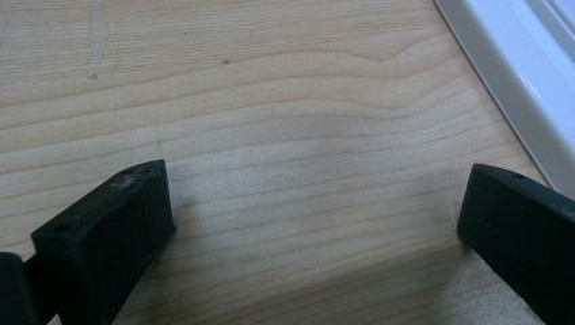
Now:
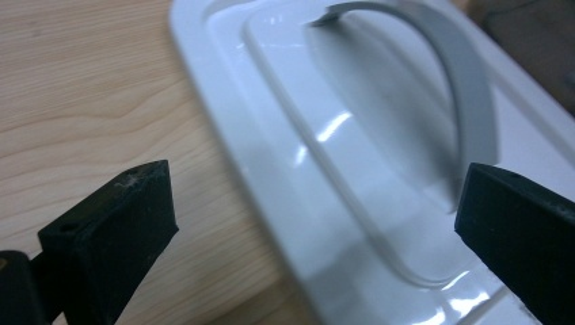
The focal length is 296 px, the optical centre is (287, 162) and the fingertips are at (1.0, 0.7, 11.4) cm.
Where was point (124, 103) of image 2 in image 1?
[385, 47]
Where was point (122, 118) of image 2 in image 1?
[385, 62]
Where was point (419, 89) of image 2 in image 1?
out of view
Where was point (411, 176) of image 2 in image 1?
out of view
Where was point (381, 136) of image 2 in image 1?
out of view
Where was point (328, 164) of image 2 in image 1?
out of view
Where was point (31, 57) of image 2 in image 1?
out of view
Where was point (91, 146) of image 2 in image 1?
[355, 86]
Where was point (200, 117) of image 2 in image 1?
[472, 75]
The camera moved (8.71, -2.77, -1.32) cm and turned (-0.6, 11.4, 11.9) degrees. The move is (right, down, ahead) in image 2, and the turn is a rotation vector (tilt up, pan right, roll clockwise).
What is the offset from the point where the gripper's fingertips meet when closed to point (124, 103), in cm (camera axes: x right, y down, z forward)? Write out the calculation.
In image 1: (385, 47)
Lens distortion: small
Corrected for the turn = (385, 47) rotated by (0.6, -11.4, -11.9) degrees = (299, 36)
Disparity in x = 299 - 124 = 175 px
Pixels from centre = 299 - 287 = 12 px
Depth = (focal length × move right - pixels from centre × move ahead) / disparity = (296 × 8.71 - 12 × (-1.32)) / 175 = (2578.16 - (-15.84)) / 175 = 2594 / 175 = 14.8 cm
Right of the camera = (x - centre x) × depth / focal length = (124 - 287) × 14.8 / 296 = -8.2 cm
Down from the camera = (y - centre y) × depth / focal length = (103 - 162) × 14.8 / 296 = -3.0 cm
From the fingertips = (right, down, depth) - fingertips = (-8.2, -3.0, 14.8) - (1.0, 0.7, 11.4) = (-9.2, -3.7, 3.4) cm
Between the fingers? no
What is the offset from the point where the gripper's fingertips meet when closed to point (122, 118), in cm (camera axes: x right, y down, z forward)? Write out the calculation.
In image 1: (385, 62)
Lens distortion: small
Corrected for the turn = (385, 62) rotated by (0.6, -11.4, -11.9) degrees = (302, 51)
Disparity in x = 302 - 122 = 180 px
Pixels from centre = 302 - 287 = 15 px
Depth = (focal length × move right - pixels from centre × move ahead) / disparity = (296 × 8.71 - 15 × (-1.32)) / 180 = (2578.16 - (-19.8)) / 180 = 2597.96 / 180 = 14.4 cm
Right of the camera = (x - centre x) × depth / focal length = (122 - 287) × 14.4 / 296 = -8.0 cm
Down from the camera = (y - centre y) × depth / focal length = (118 - 162) × 14.4 / 296 = -2.1 cm
From the fingertips = (right, down, depth) - fingertips = (-8.0, -2.1, 14.4) - (1.0, 0.7, 11.4) = (-9.0, -2.8, 3.0) cm
Between the fingers? no
